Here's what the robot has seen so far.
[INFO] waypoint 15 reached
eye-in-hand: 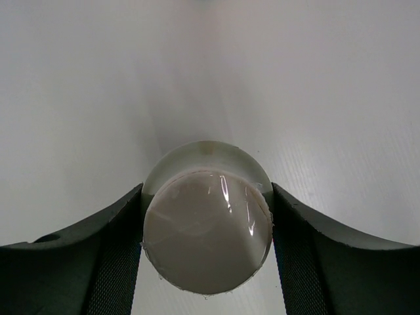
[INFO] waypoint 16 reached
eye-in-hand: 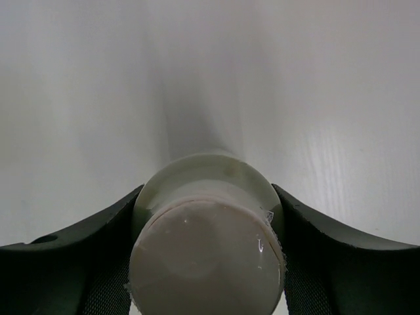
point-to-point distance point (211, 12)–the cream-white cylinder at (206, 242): 23.0 centimetres
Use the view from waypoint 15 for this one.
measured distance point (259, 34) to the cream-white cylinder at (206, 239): 22.5 centimetres
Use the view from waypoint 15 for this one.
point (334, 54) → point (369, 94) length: 5.2 centimetres
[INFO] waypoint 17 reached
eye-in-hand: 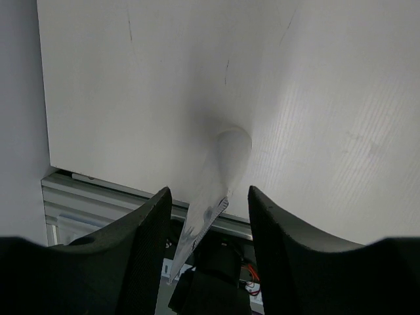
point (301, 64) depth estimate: 28.4 centimetres
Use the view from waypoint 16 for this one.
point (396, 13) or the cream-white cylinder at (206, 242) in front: the cream-white cylinder at (206, 242)
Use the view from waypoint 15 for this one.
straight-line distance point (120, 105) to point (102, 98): 2.0 centimetres
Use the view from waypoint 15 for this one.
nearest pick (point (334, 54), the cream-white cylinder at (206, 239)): the cream-white cylinder at (206, 239)
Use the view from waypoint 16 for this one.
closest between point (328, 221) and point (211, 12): point (328, 221)
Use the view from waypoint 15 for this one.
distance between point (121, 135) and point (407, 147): 28.3 centimetres
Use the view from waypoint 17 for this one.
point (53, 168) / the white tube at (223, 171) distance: 29.5 centimetres
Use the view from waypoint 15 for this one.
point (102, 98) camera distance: 25.6 centimetres
